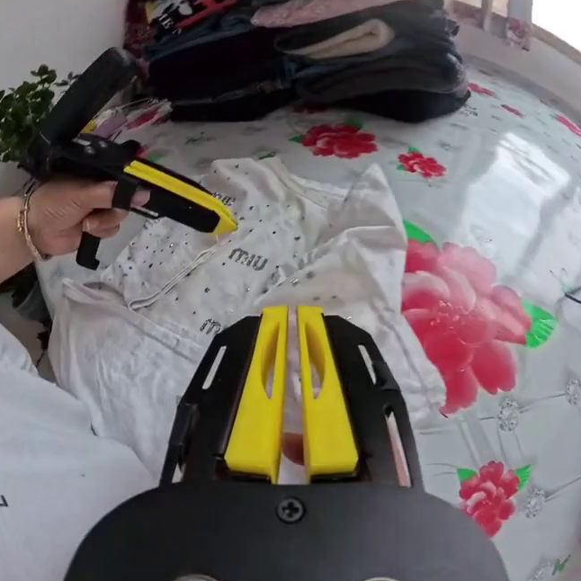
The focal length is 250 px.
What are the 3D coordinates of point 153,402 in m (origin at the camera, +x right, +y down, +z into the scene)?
(-0.134, 0.107, 0.208)

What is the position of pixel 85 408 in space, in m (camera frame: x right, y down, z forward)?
(-0.233, 0.129, 0.207)

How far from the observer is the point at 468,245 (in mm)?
265

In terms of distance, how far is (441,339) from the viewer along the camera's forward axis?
0.215 meters

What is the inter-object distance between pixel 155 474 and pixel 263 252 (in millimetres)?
259

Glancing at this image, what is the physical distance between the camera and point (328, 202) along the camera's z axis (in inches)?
12.18

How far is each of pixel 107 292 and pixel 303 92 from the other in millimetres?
541

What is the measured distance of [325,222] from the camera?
0.294 m

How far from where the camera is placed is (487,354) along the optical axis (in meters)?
0.199

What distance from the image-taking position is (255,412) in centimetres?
6.8

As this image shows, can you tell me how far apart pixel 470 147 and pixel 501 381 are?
43.7cm

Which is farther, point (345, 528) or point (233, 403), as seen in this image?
point (233, 403)

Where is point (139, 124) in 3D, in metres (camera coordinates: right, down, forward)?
(-0.485, -0.558, 0.642)

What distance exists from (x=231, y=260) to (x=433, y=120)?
0.524 metres

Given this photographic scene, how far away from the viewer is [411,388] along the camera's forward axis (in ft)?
0.610

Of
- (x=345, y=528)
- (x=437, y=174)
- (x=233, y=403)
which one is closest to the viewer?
(x=345, y=528)

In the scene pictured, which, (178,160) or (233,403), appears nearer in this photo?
(233,403)

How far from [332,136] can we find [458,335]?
39.0 centimetres

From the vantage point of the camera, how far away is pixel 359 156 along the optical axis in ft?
1.222

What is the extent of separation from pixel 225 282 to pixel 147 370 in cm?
12.5

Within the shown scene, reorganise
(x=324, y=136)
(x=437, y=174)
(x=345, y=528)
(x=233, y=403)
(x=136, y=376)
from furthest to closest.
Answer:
(x=324, y=136) → (x=437, y=174) → (x=136, y=376) → (x=233, y=403) → (x=345, y=528)

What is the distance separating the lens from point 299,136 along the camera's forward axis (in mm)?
424
